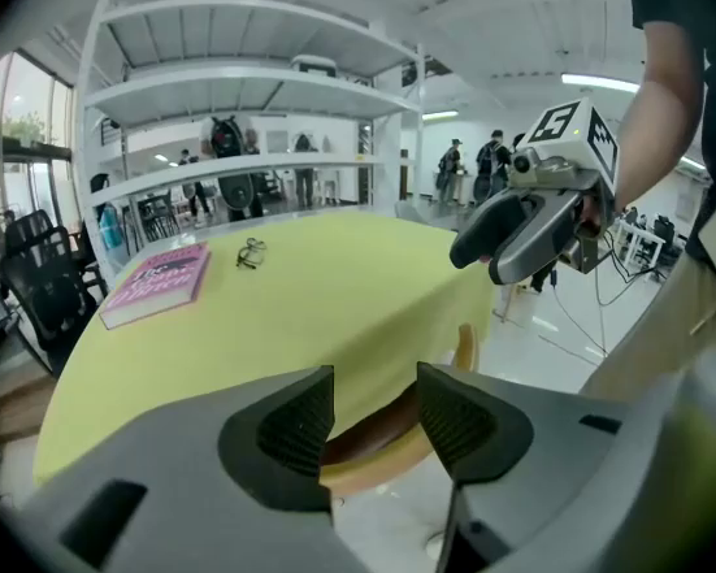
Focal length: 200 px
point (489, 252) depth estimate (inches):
7
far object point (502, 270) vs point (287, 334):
point (287, 334)
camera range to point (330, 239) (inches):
18
